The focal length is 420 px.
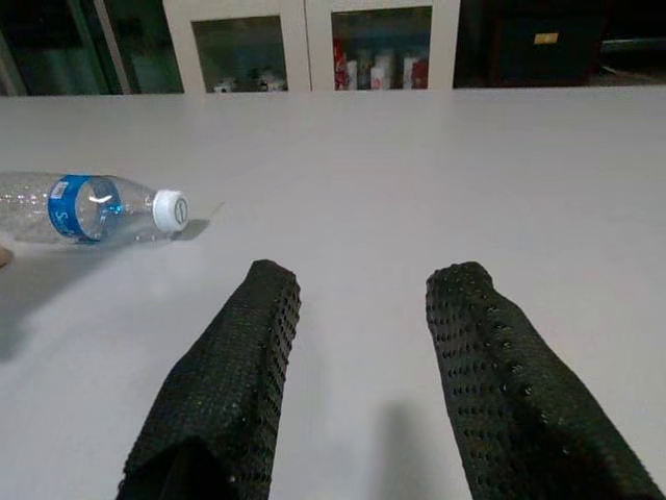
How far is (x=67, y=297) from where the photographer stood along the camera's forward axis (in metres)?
0.27

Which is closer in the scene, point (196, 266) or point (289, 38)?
point (196, 266)

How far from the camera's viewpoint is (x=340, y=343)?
21.1 cm

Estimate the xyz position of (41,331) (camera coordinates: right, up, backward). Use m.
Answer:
(-0.168, -0.050, -0.241)

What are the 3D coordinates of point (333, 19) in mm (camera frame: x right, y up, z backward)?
(6, 533, -975)

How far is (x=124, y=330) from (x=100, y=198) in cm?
11.5

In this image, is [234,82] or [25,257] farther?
[234,82]

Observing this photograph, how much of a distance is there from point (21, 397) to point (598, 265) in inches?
12.88

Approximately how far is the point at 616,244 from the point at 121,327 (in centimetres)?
31.7

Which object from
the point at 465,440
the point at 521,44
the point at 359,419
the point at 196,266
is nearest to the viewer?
the point at 465,440

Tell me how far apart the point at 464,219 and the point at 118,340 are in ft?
0.81

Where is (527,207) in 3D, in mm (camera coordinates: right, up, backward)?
(154, 30, -326)

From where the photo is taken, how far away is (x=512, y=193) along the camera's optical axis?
13.70 inches

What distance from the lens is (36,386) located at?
0.21 metres

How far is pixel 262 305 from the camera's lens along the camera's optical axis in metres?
0.08

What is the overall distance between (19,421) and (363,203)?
25.7 centimetres

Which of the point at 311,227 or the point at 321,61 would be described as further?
the point at 321,61

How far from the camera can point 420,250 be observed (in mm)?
282

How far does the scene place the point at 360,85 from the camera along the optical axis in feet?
3.50

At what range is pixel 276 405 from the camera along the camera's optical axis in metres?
0.07

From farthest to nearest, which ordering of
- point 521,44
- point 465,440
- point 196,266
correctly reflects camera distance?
point 521,44 > point 196,266 > point 465,440

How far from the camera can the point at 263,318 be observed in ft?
0.24

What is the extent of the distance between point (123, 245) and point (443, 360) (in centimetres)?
28.7
